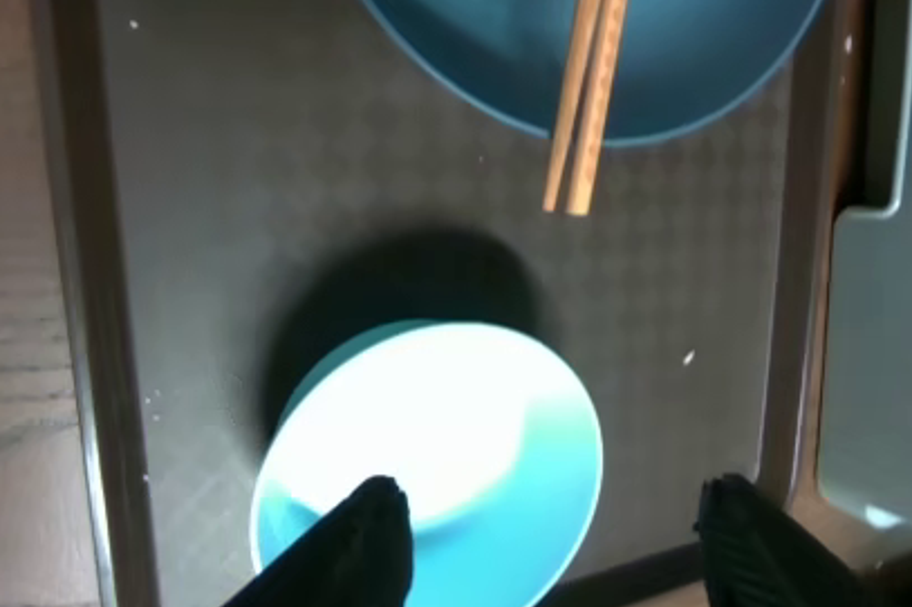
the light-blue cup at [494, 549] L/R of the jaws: left
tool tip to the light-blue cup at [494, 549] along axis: 13.0 cm
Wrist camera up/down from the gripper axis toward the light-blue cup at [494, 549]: down
